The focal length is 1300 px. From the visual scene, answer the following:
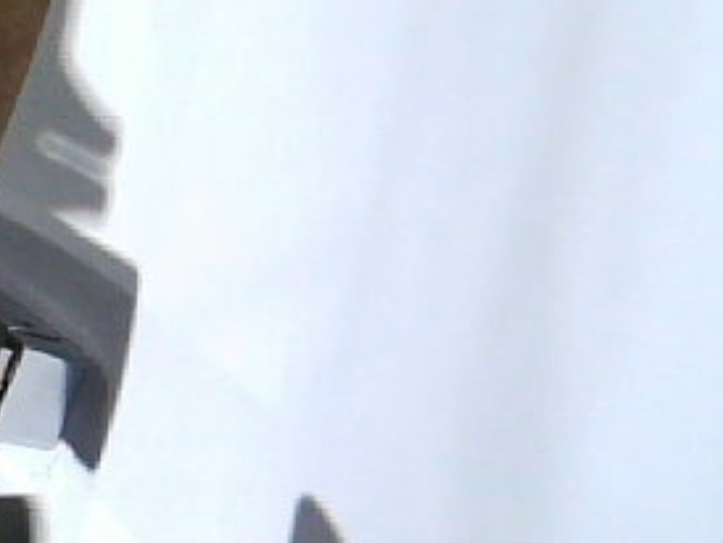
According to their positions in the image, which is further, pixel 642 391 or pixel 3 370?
pixel 3 370

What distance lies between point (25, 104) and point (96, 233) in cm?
3.8

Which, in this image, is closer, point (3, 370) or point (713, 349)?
point (713, 349)

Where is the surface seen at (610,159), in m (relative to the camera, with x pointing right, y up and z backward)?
(0.026, 0.012, -0.143)

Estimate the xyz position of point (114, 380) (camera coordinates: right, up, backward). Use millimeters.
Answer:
(-37, -17, -196)

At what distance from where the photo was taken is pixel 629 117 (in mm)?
143

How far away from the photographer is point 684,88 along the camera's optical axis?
139 mm

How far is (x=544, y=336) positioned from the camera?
0.144 metres

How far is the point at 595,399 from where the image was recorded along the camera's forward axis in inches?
5.47

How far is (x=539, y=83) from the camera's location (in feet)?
0.493

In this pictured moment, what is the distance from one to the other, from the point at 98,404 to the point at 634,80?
0.318 feet

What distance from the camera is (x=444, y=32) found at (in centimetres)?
16.0

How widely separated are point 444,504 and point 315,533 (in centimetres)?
2.1

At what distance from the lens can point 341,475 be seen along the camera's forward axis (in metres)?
0.160

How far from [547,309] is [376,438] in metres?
0.027

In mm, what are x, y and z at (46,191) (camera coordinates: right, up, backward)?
(-54, 14, -219)

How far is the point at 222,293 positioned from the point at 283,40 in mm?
36

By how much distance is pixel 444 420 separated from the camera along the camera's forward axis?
151 mm

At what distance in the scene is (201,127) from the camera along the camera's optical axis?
191 mm

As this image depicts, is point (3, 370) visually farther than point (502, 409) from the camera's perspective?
Yes

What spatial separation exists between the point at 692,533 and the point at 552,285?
0.097 ft
